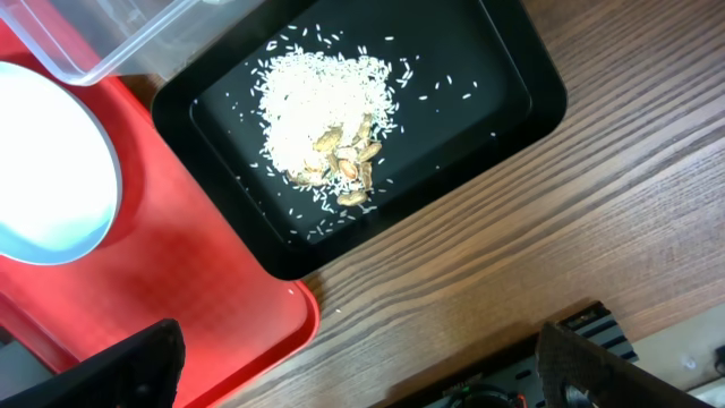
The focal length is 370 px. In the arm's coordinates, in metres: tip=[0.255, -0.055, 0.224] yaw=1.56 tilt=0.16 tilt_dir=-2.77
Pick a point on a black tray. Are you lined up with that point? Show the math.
Black tray: at (497, 78)
Going straight down, the gripper lands at: (376, 168)
Gap right in the image: about 0.095 m
Gap up in the image: about 0.075 m
Image right, in the arm's axes = (cos(yaw), sin(yaw)) = (cos(1.56), sin(1.56)) = (0.011, 1.000)
Image up, in the arm's axes = (-sin(yaw), cos(yaw)) = (-1.000, 0.011)
Move = gap right * image right + gap up * image up = 0.095 * (0.011, 1.000) + 0.075 * (-1.000, 0.011) = (-0.074, 0.096) m
New position = tip + move = (0.255, -0.055) + (-0.074, 0.096) = (0.181, 0.041) m
Length of the move = sqrt((-0.074)^2 + 0.096^2) = 0.121 m
Lined up (within 0.02 m)? 0.121 >= 0.02, so no
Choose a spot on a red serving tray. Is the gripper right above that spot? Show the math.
Red serving tray: at (215, 282)
Going straight down, the gripper lands at: (376, 168)
Gap right in the image: about -0.158 m
Gap up in the image: about -0.120 m
Image right, in the arm's axes = (cos(yaw), sin(yaw)) = (cos(1.56), sin(1.56)) = (0.011, 1.000)
Image up, in the arm's axes = (-sin(yaw), cos(yaw)) = (-1.000, 0.011)
Move = gap right * image right + gap up * image up = -0.158 * (0.011, 1.000) + (-0.120) * (-1.000, 0.011) = (0.118, -0.159) m
New position = tip + move = (0.255, -0.055) + (0.118, -0.159) = (0.373, -0.214) m
Length of the move = sqrt(0.118^2 + (-0.159)^2) = 0.198 m
Lined up (within 0.02 m)? 0.198 >= 0.02, so no
